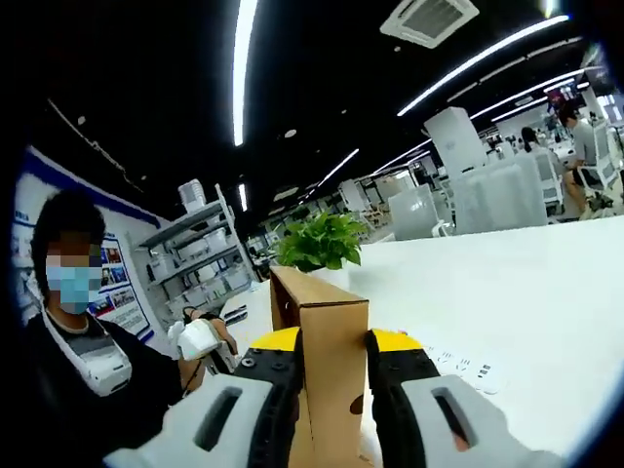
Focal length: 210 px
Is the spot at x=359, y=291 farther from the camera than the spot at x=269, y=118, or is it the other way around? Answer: the spot at x=269, y=118
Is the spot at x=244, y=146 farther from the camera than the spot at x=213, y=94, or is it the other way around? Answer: the spot at x=244, y=146
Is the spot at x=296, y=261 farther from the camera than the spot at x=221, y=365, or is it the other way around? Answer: the spot at x=296, y=261
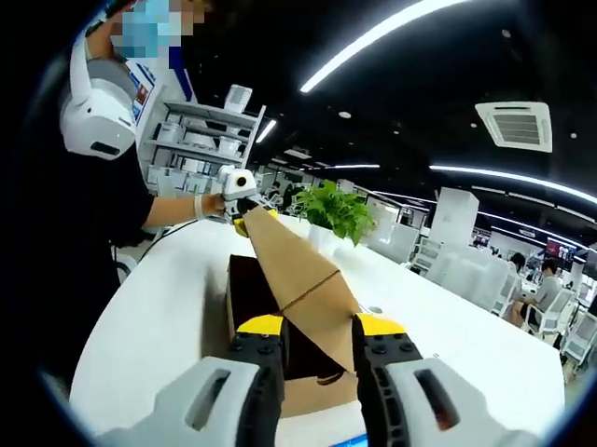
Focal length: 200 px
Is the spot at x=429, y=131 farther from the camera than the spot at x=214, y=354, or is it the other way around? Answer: the spot at x=429, y=131
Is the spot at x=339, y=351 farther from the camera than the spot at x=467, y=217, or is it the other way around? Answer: the spot at x=467, y=217
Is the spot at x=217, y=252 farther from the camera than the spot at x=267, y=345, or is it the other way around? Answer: the spot at x=217, y=252
